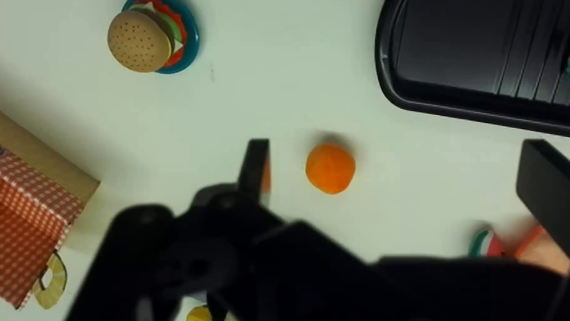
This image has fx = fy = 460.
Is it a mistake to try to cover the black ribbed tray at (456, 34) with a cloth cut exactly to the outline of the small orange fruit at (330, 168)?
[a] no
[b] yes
[b] yes
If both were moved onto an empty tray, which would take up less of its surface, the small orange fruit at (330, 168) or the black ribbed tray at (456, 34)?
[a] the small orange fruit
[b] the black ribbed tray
[a] the small orange fruit
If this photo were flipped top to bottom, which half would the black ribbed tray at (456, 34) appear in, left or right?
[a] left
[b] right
[b] right
